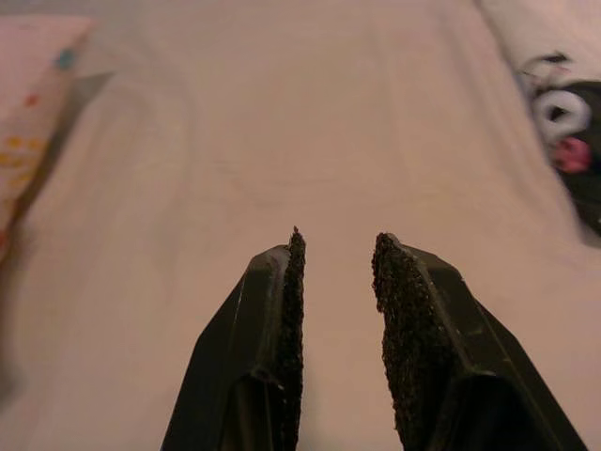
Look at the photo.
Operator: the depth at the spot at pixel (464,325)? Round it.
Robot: 0.06 m
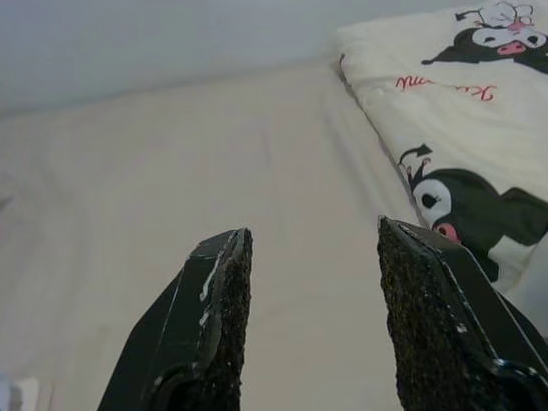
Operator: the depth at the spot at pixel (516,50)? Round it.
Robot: 0.66 m
